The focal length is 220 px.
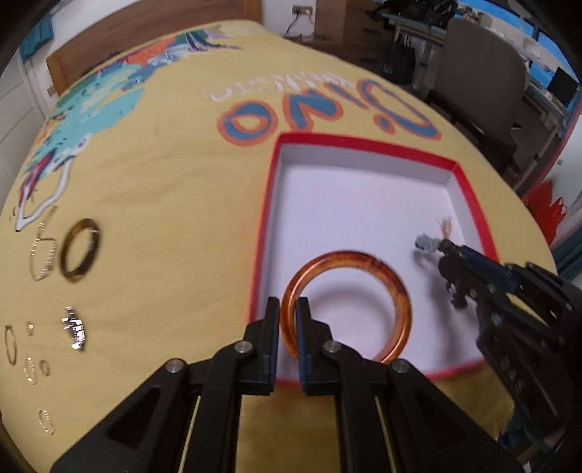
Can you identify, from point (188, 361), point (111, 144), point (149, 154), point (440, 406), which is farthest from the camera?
point (111, 144)

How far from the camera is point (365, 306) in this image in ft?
0.525

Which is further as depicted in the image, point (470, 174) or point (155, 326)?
point (470, 174)

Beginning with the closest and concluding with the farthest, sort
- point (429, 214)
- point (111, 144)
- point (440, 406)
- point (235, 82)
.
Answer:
1. point (440, 406)
2. point (429, 214)
3. point (111, 144)
4. point (235, 82)

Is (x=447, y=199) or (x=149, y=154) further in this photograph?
(x=149, y=154)

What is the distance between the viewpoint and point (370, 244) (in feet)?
0.605

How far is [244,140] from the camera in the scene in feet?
0.789

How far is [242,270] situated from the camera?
0.169 metres

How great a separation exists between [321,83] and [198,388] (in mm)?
460

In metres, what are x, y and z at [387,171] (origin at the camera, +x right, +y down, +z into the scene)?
(0.107, -0.079, 0.216)

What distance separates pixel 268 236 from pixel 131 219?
0.148m

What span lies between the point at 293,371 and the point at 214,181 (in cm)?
18.3

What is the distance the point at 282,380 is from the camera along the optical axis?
0.133 m

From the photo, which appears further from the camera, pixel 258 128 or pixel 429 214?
pixel 258 128

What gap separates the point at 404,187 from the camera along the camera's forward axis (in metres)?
0.215

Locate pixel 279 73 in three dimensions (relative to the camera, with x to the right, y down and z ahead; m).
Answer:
(-0.019, -0.373, 0.381)

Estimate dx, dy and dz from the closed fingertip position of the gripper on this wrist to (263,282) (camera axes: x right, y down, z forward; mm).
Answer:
(-17, -9, 24)

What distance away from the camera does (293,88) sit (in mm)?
320

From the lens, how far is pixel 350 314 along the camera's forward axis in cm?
15.7

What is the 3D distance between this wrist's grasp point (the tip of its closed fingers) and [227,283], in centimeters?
5.7

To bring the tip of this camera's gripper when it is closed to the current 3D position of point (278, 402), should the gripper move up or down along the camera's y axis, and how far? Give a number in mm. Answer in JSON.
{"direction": "down", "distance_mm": 71}

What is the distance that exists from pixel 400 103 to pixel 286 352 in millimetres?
441

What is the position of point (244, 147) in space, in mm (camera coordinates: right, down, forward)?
(-49, -111, 234)

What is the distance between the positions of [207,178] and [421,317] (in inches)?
9.35

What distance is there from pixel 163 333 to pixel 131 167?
0.706 ft

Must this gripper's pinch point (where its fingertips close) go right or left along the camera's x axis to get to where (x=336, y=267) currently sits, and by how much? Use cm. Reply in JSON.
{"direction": "right", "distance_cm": 2.8}

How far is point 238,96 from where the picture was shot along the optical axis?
1.005 ft
